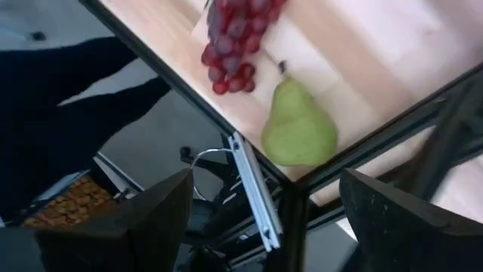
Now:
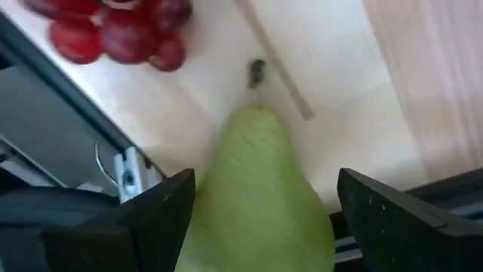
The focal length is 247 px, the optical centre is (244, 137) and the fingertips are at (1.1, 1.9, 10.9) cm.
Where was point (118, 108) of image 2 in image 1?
[229, 114]
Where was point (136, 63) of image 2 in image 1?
[238, 91]
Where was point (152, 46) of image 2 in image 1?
[243, 84]
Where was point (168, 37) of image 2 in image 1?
[248, 80]
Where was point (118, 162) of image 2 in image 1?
[230, 140]
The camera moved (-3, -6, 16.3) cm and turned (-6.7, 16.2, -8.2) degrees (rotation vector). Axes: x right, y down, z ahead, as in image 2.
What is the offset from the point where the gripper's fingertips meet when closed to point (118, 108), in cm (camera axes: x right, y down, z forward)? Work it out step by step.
Match in image 1: (229, 114)
Lens distortion: small
With the camera's turn undone = (229, 114) rotated by (6.7, -16.2, 8.2) degrees = (161, 75)
Parallax in x = 161 − 118 = 43 px
Pixels from centre = 161 − 244 = -83 px
Depth = (focal length × move right − pixels from centre × move ahead) / parallax = (247 × (-3) − (-83) × 16.3) / 43 = (-741 − (-1352.9)) / 43 = 611.9 / 43 = 14.2 cm
Right of the camera ≈ -7.4 cm
Down from the camera ≈ -1.7 cm
From the fingertips = (right, down, depth) − fingertips = (-7.4, -1.7, 14.2) − (1.1, 1.9, 10.9) = (-8.5, -3.6, 3.3) cm
Between the fingers? no
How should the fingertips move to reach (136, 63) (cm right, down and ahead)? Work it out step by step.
Match in image 1: (238, 91)
Lens distortion: small
With the camera's turn undone = (238, 91) rotated by (6.7, -16.2, 8.2) degrees = (174, 52)
Parallax in x = 174 − 136 = 38 px
Pixels from centre = 174 − 244 = -70 px
Depth = (focal length × move right − pixels from centre × move ahead) / parallax = (247 × (-3) − (-70) × 16.3) / 38 = (-741 − (-1141)) / 38 = 400 / 38 = 10.5 cm
Right of the camera = (x − centre x) × depth / focal length = (136 − 244) × 10.5 / 247 = -4.6 cm
Down from the camera = (y − centre y) × depth / focal length = (63 − 137) × 10.5 / 247 = -3.1 cm
From the fingertips = (right, down, depth) − fingertips = (-4.6, -3.1, 10.5) − (1.1, 1.9, 10.9) = (-5.7, -5.0, -0.4) cm
Between the fingers? no
